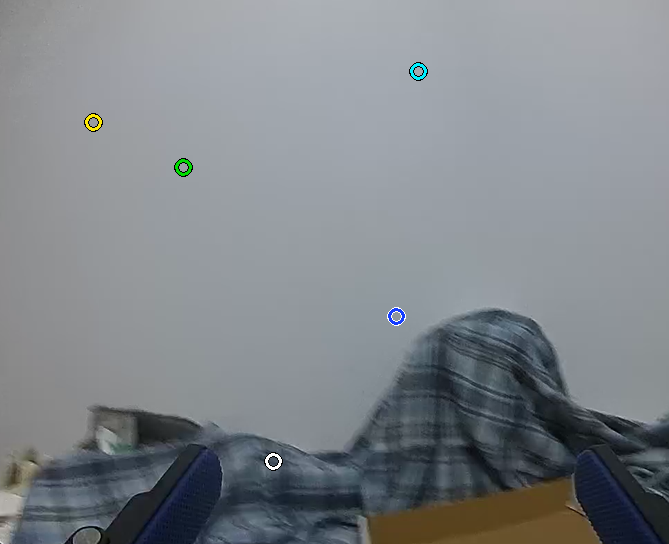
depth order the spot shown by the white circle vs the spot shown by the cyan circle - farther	spot shown by the cyan circle
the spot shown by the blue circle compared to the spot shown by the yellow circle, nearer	spot shown by the blue circle
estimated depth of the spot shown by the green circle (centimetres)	65.2
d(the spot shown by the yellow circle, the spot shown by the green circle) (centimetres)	25.2
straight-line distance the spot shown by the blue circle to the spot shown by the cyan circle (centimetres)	40.2
